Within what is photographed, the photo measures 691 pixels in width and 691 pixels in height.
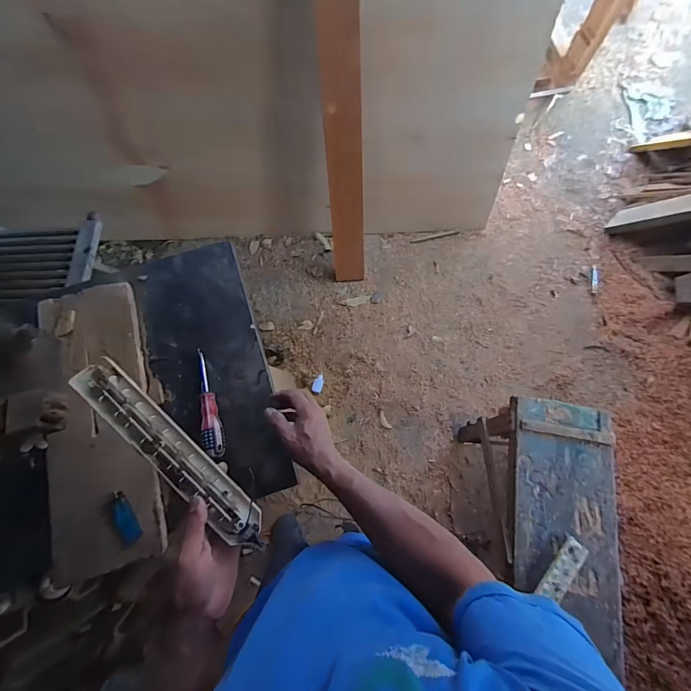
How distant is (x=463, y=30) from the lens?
1123 millimetres

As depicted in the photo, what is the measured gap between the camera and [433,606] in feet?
1.31

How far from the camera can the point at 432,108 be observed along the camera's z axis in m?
1.30

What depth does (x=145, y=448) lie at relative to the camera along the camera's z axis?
0.40 m

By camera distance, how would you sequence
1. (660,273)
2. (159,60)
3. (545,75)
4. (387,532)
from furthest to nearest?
1. (545,75)
2. (660,273)
3. (159,60)
4. (387,532)

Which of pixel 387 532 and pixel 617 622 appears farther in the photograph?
pixel 617 622

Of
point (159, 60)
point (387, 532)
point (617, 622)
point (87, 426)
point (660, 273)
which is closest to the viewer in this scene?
point (387, 532)

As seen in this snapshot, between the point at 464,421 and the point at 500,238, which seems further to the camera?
the point at 500,238

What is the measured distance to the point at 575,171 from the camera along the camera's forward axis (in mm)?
1869

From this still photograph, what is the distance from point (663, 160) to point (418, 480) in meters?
2.11

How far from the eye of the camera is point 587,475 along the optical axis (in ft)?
3.20

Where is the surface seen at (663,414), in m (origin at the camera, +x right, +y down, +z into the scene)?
(1.220, 0.265, 1.378)

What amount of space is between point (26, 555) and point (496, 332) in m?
2.03

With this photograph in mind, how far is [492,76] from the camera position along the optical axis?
122.8cm

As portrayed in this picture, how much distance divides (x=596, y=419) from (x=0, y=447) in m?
1.29

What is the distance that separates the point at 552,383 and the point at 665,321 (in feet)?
1.85

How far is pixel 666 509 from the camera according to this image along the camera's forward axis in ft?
3.88

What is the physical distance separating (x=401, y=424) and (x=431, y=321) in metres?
0.48

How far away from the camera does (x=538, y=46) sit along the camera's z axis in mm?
1152

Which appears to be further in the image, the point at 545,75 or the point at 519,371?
the point at 545,75

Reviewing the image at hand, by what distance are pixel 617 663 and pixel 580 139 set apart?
2212 millimetres

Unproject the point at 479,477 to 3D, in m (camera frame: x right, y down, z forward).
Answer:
(0.534, 0.525, 1.426)

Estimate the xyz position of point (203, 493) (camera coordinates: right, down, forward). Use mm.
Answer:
(-162, 168, 408)
